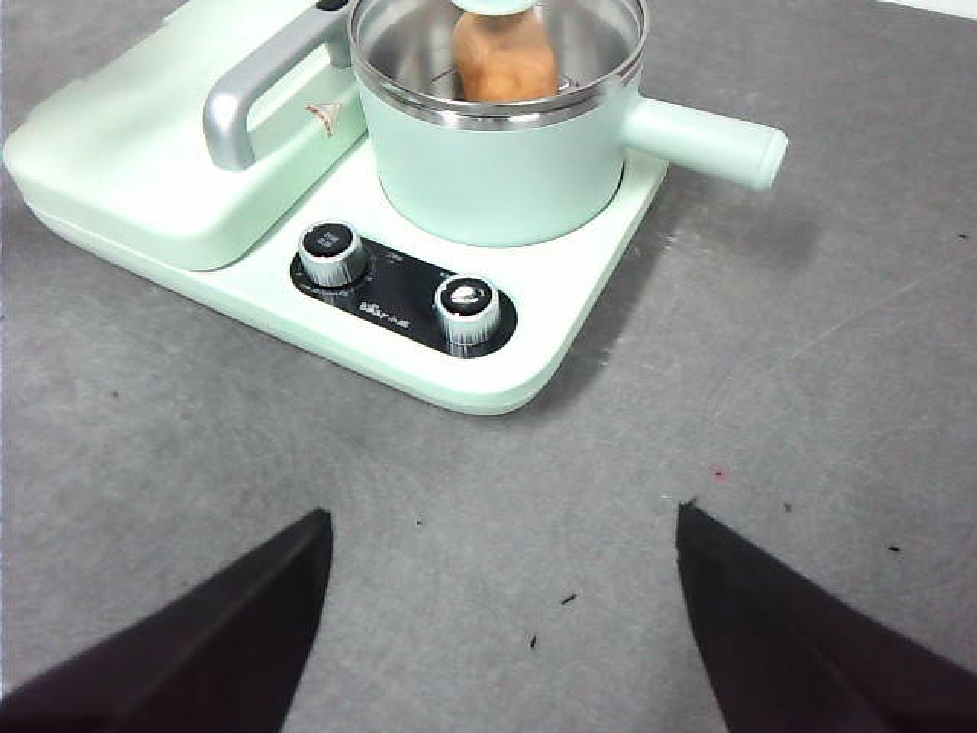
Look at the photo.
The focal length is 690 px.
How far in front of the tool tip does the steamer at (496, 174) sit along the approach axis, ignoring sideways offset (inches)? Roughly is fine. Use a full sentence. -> Measured along the approach axis, the fingertips are short of the steamer at (496, 174) by 10 in.
